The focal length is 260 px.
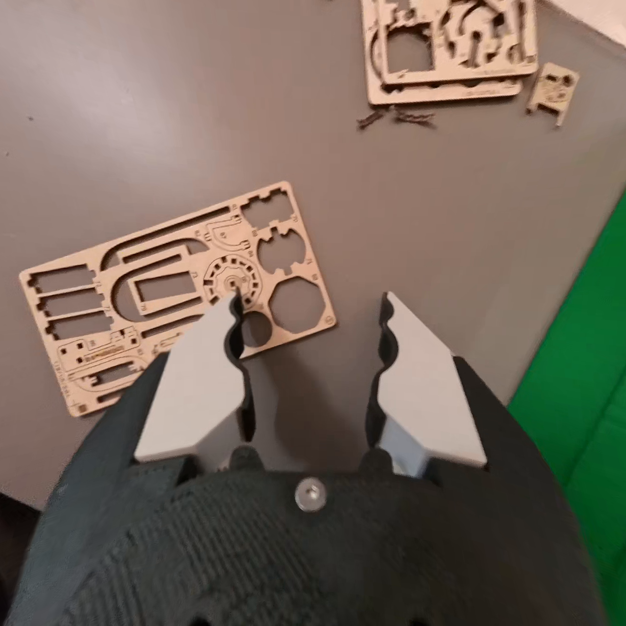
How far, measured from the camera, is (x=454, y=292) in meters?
0.16

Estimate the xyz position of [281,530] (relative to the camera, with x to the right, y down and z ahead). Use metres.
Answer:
(-0.005, 0.038, 0.045)

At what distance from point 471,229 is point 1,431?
30.8cm

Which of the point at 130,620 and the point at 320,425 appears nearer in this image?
the point at 130,620

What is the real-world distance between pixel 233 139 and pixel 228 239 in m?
0.06

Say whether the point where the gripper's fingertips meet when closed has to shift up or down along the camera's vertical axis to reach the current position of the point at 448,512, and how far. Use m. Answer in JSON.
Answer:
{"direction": "down", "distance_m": 0.051}

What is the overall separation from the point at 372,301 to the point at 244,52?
0.545ft

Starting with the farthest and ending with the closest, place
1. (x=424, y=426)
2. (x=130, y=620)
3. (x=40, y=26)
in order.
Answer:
(x=40, y=26)
(x=424, y=426)
(x=130, y=620)

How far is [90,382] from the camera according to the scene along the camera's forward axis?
0.16 metres

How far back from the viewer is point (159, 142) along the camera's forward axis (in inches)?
6.10

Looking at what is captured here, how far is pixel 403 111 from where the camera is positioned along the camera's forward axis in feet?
0.52

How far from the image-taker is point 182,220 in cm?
15.5

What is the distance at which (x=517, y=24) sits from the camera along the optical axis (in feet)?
0.51

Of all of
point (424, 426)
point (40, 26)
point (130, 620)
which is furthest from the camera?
point (40, 26)

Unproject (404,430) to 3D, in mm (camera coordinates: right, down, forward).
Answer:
(23, 29, 65)

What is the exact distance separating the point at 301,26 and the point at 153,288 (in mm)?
178

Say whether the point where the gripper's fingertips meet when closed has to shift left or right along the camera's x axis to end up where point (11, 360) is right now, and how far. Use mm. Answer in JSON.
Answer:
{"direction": "left", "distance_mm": 178}

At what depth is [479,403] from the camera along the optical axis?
72mm

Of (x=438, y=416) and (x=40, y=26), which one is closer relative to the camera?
(x=438, y=416)

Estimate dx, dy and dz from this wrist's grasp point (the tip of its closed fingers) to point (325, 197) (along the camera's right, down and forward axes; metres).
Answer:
(0.008, -0.056, 0.006)

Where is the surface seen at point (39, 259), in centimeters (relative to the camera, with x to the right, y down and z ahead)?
(-16.1, -3.2, 15.5)

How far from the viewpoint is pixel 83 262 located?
0.15 m

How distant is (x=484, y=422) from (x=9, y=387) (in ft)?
0.79

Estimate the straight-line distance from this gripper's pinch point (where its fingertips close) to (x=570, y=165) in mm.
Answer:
176

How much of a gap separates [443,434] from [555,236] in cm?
17.2

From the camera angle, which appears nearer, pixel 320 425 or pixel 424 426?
pixel 424 426

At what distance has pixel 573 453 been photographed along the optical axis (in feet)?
0.38
